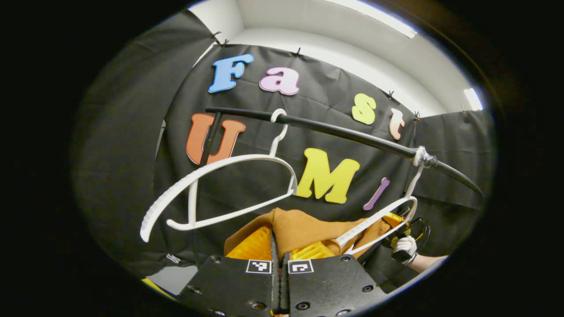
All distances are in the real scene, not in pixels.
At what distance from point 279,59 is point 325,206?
991 mm

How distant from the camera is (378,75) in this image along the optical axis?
0.733m

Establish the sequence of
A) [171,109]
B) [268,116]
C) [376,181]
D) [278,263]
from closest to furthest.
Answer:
[278,263] < [268,116] < [171,109] < [376,181]

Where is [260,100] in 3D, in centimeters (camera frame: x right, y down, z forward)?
(-10.5, -34.5, 63.0)

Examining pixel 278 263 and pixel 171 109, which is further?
pixel 171 109

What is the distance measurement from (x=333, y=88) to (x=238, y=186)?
0.786 metres

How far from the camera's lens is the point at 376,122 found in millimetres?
694

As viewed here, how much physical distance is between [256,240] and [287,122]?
7.22 inches

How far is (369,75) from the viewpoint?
71.7 cm

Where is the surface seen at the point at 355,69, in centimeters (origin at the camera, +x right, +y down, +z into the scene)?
(53.4, -75.8, 70.1)

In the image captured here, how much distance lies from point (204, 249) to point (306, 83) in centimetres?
131.7

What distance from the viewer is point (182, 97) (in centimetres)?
56.0

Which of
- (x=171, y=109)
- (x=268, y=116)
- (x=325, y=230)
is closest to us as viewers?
(x=325, y=230)

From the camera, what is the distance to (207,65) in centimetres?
56.8

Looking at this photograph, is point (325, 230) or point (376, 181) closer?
point (325, 230)

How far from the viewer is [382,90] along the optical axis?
2.252 ft

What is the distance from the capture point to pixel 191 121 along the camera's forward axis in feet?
1.981

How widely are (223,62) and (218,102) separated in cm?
32.7

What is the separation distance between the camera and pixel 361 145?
691 mm

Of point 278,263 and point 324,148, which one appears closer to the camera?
point 278,263

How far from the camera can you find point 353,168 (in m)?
0.678

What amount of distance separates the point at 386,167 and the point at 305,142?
1.904 ft

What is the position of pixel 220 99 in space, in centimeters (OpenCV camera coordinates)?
(-30.9, -36.1, 61.1)
